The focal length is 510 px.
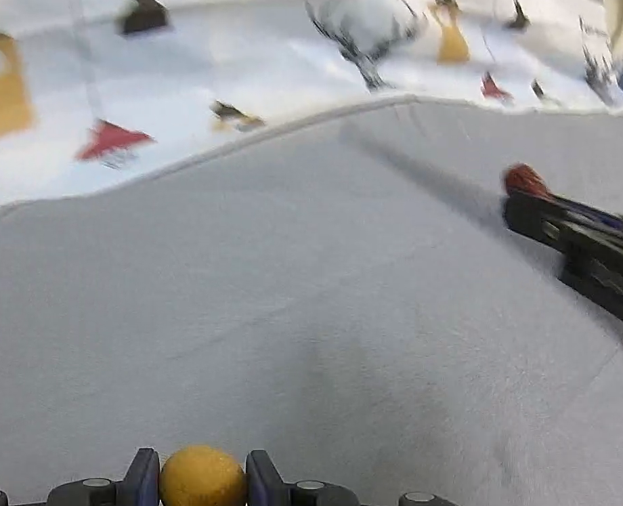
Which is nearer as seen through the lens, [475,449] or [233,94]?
[475,449]

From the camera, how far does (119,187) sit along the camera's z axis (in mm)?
445

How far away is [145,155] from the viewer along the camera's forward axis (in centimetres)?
48.6

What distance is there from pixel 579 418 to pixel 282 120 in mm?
419

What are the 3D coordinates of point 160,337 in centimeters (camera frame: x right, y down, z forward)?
(-10.4, 5.8, 33.3)

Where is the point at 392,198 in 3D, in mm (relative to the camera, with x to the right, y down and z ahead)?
(81, -55, 494)

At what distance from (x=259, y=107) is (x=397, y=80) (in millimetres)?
229

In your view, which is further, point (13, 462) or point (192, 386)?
point (192, 386)

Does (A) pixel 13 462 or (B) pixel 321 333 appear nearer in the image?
(A) pixel 13 462

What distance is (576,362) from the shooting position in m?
0.38

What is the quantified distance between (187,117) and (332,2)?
23.9cm

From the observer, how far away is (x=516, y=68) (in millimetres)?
796

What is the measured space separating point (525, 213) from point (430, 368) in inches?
6.50

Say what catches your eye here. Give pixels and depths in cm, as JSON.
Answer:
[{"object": "grey cloth", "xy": [221, 308], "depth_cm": 36.2}, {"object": "pale grey fabric sheet", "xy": [153, 308], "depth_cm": 35.1}, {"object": "small round yellow fruit", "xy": [202, 486], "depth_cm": 11.2}]

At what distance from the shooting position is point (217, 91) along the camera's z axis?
561mm

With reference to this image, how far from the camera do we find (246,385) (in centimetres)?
31.8

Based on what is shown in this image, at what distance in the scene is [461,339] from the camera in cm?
38.0

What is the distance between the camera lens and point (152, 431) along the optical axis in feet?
0.92
